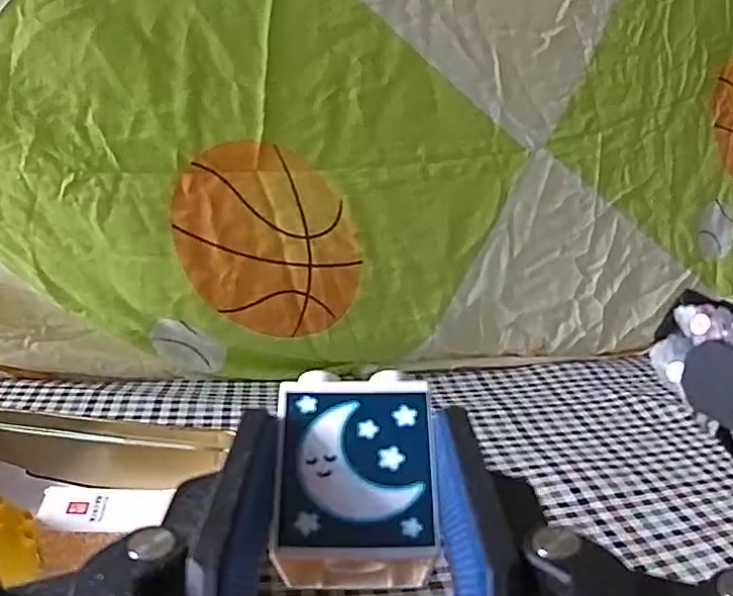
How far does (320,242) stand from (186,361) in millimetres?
155

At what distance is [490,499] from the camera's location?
93 mm

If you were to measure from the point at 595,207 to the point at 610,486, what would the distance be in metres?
0.290

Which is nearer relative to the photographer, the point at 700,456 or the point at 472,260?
the point at 700,456

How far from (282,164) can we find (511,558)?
0.429m

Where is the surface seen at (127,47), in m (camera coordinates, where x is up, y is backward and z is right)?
(0.189, -0.417, -0.182)

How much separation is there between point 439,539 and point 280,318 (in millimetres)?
402

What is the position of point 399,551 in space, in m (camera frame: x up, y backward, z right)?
(-0.048, -0.109, 0.006)

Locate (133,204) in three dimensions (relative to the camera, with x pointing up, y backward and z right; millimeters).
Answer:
(71, -450, -180)

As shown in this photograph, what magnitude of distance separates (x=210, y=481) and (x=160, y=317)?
0.412 m

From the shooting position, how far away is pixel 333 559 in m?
0.108

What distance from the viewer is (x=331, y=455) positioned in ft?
0.385

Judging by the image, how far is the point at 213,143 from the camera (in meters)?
0.456

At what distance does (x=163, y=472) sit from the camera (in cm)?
32.5

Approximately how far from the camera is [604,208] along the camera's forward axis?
1.845 feet

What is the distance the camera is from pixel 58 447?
0.325 metres

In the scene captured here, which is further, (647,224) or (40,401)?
(647,224)

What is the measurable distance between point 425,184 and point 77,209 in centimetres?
28.4

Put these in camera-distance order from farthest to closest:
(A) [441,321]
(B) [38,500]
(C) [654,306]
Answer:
(C) [654,306], (A) [441,321], (B) [38,500]

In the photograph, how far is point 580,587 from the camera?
0.071 metres

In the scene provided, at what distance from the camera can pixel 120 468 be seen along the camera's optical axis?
0.326 m

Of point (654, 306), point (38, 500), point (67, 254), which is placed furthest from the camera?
point (654, 306)

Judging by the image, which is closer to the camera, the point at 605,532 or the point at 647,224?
the point at 605,532
